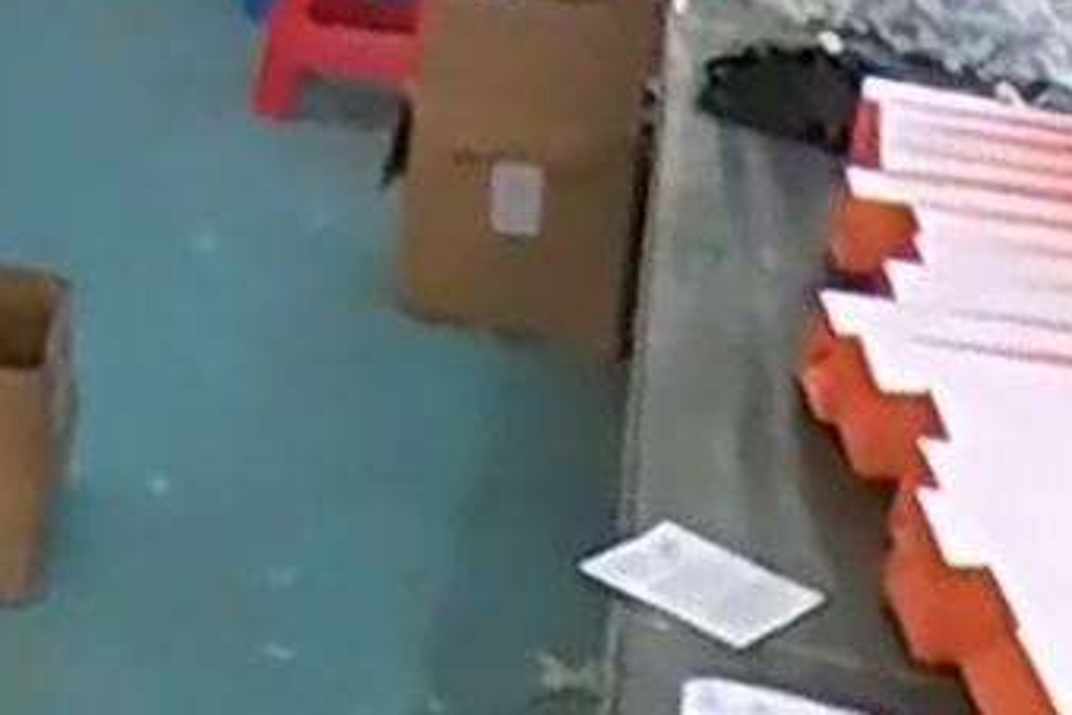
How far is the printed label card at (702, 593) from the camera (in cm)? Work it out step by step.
Endpoints: (580, 564), (824, 601)
True span: about 11.3 cm
Span in pixels = sqrt((824 - 580)^2 + (601 - 564)^2) = 247 px
Focal length: about 2420 px
Distance = focal length * true span / span in pixels = 2420 * 11.3 / 247 = 110.7 cm
